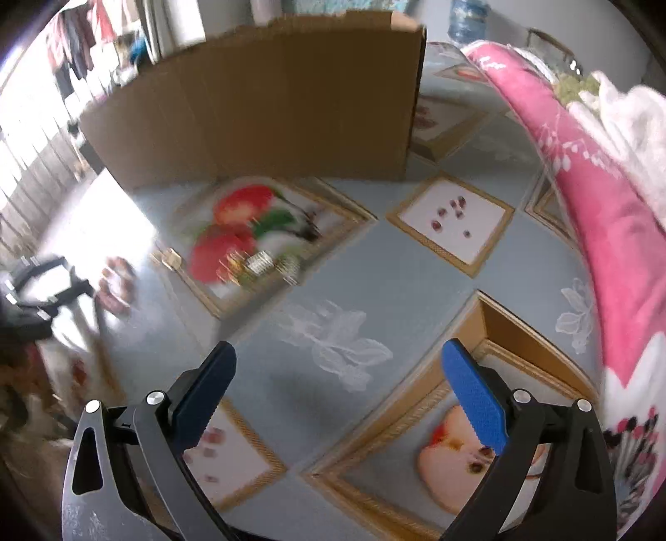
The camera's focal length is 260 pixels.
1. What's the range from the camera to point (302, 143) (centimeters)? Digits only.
18.2
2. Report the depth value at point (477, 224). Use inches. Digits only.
6.3
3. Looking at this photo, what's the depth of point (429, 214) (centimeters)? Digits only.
17.1
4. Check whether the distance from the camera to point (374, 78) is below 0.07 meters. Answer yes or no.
No
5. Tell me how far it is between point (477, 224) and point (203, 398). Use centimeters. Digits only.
18.8
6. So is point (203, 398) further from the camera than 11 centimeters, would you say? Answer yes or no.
No
